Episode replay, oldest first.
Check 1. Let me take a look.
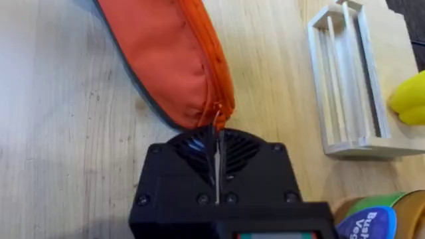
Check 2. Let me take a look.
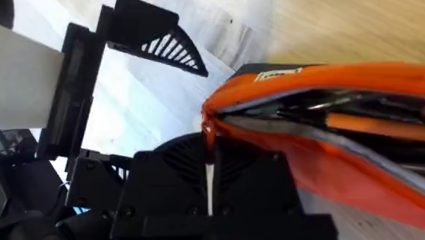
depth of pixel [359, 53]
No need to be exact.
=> 231 mm
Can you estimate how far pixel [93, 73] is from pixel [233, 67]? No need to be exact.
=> 149 mm
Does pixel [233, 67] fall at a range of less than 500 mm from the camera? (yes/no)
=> yes
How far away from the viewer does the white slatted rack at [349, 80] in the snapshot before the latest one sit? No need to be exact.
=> 299 mm
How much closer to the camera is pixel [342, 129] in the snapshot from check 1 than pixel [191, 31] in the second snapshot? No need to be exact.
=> 43 mm
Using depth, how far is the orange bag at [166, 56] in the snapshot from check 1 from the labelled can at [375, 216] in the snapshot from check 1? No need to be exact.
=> 230 mm
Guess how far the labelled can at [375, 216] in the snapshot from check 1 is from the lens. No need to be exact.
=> 216 mm
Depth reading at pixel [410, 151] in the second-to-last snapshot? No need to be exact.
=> 272 mm
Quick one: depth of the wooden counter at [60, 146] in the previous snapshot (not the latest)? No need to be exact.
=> 218 mm
